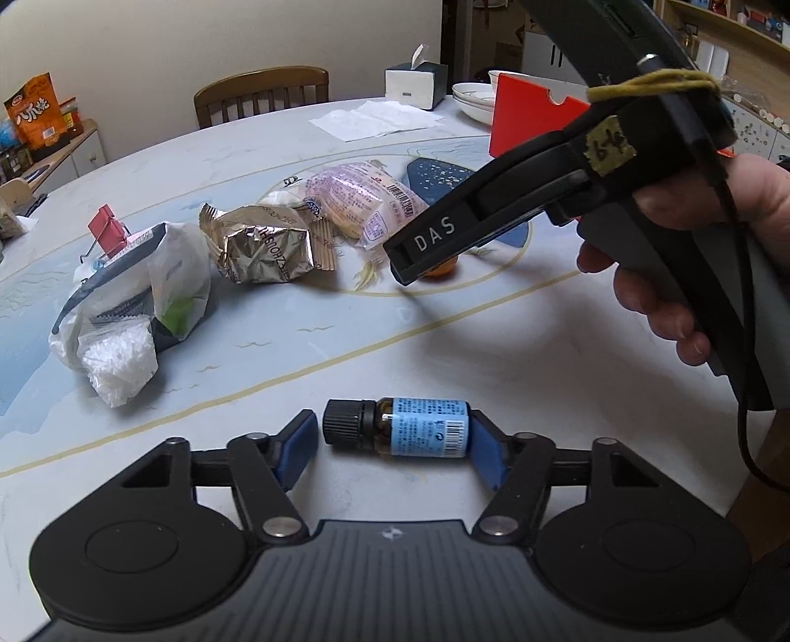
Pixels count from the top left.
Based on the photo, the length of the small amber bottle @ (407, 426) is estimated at 0.057 m.
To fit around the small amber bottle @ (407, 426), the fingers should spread 0.023 m.
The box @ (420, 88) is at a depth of 0.532 m.
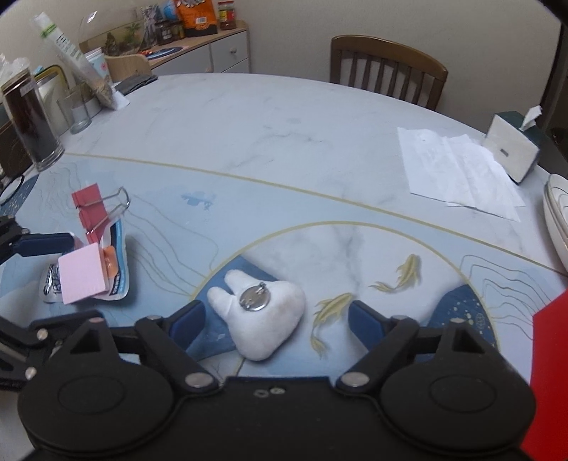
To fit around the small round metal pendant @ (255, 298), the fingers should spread 0.019 m.
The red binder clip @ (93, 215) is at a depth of 0.189 m.
